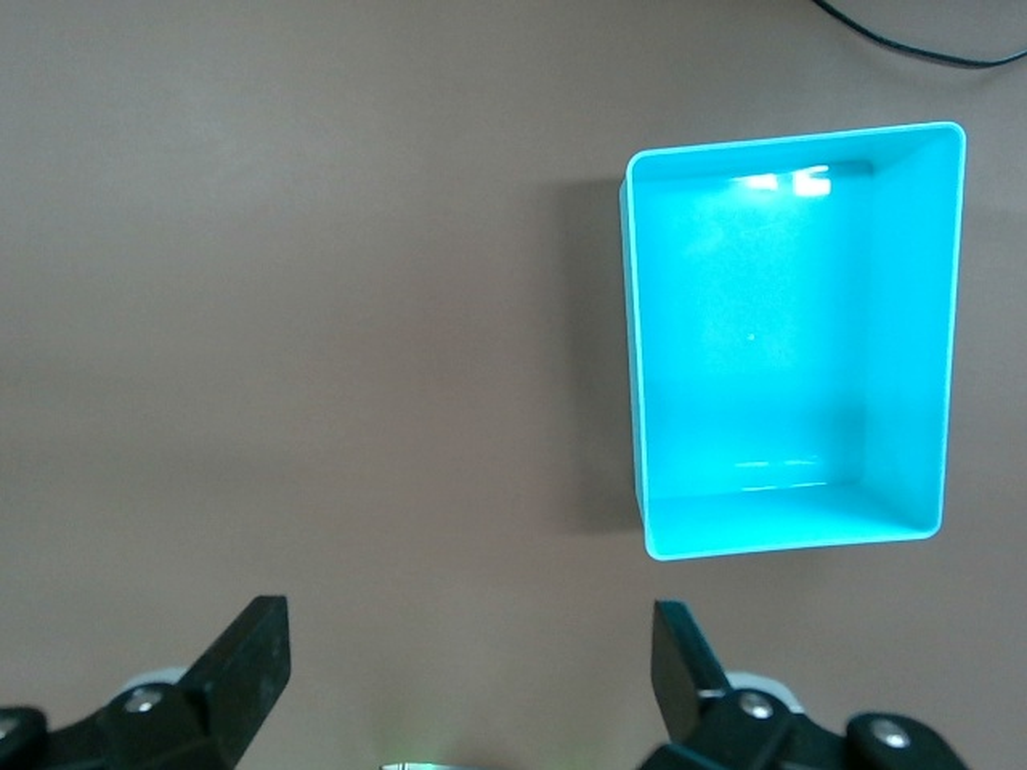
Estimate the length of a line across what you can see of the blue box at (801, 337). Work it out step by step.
Physical span ≈ 31.8 cm
Edge pixels: (791, 139), (813, 546)
Span in the image = √((813 − 791)² + (546 − 139)²) = 408 px
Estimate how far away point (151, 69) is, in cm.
52.4
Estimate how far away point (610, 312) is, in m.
0.565
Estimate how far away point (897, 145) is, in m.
0.477
